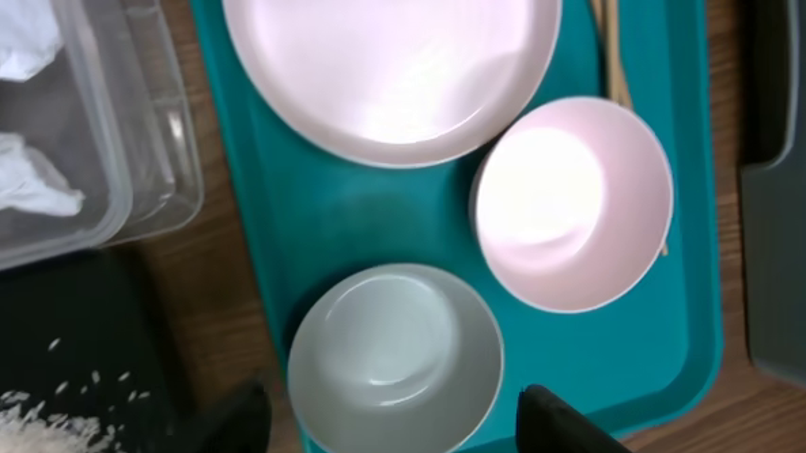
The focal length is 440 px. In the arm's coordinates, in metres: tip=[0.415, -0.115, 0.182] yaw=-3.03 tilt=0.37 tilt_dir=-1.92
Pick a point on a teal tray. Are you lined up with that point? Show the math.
Teal tray: pixel (341, 216)
Where the gripper would land: (344, 261)
Error right in the image ≈ -0.001 m
Error up in the image ≈ 0.028 m
Image right, in the arm's axes = (cos(yaw), sin(yaw)) = (cos(-3.03), sin(-3.03)) = (-0.994, -0.111)
Image up, in the arm's axes = (-sin(yaw), cos(yaw)) = (0.111, -0.994)
Move = error right * image right + error up * image up = -0.001 * (-0.994, -0.111) + 0.028 * (0.111, -0.994) = (0.004, -0.028) m
Goal = tip + move = (0.415, -0.115) + (0.004, -0.028) = (0.419, -0.143) m
Distance to move = sqrt(0.004^2 + (-0.028)^2) = 0.028 m
Lined up (within 0.02 m)? 0.028 >= 0.02, so no
